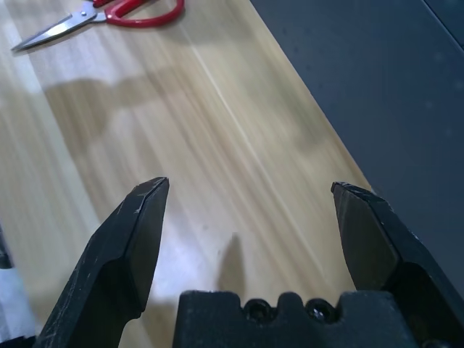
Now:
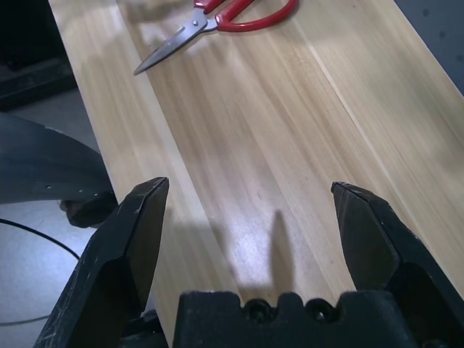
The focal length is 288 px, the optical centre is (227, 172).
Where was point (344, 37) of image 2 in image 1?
[223, 44]
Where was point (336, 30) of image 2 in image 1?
[216, 37]
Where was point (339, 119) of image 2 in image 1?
[217, 109]
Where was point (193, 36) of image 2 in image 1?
[80, 25]
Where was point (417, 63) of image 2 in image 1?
[281, 70]
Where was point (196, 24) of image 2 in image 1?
[84, 14]
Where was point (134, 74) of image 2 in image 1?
[12, 52]
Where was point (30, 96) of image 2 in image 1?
out of view
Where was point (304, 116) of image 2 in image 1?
[186, 105]
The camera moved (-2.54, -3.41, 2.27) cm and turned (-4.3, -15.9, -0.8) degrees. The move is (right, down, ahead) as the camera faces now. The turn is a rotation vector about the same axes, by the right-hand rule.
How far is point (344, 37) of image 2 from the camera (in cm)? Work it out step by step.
Match in image 1: (223, 44)
Lens distortion: small
Without the rotation = (223, 44) rotated by (4.3, 15.9, 0.8) degrees = (308, 12)
Parallax in x = 308 - 344 = -36 px
Pixels from centre = 308 - 227 = 81 px
Depth = (focal length * move right - pixels from centre * move ahead) / parallax = (288 * (-2.54) - 81 * 2.27) / (-36) = (-731.52 - 183.87) / (-36) = -915.39 / (-36) = 25.4 cm
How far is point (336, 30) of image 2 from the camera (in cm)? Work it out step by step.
Match in image 1: (216, 37)
Lens distortion: small
Without the rotation = (216, 37) rotated by (4.3, 15.9, 0.8) degrees = (301, 5)
Parallax in x = 301 - 336 = -35 px
Pixels from centre = 301 - 227 = 74 px
Depth = (focal length * move right - pixels from centre * move ahead) / parallax = (288 * (-2.54) - 74 * 2.27) / (-35) = (-731.52 - 167.98) / (-35) = -899.5 / (-35) = 25.7 cm
